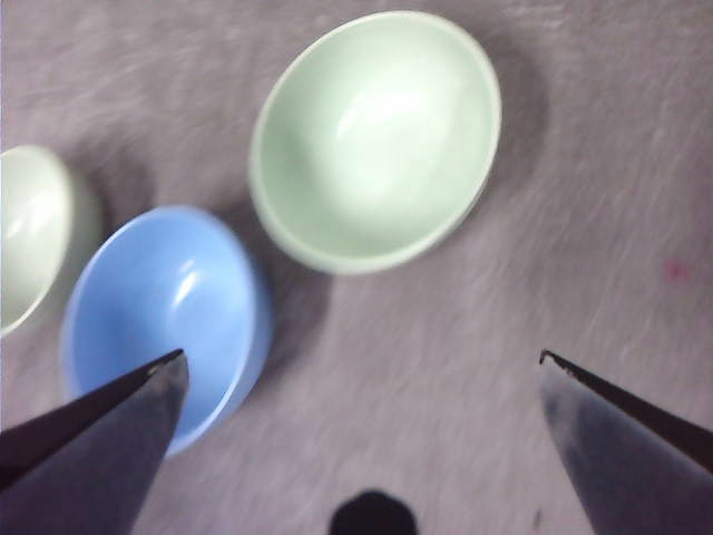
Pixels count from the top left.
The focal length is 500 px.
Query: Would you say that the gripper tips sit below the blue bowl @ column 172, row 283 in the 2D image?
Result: Yep
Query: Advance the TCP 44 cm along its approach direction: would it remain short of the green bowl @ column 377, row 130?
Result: Nope
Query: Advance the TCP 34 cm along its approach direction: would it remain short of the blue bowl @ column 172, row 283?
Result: Nope
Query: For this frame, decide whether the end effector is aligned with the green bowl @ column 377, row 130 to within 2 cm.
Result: Nope
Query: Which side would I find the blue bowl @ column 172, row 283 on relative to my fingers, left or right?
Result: Left
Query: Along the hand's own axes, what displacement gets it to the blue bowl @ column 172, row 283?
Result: Left: 13.3 cm, down: 6.5 cm, forward: 20.4 cm
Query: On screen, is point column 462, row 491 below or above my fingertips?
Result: Below
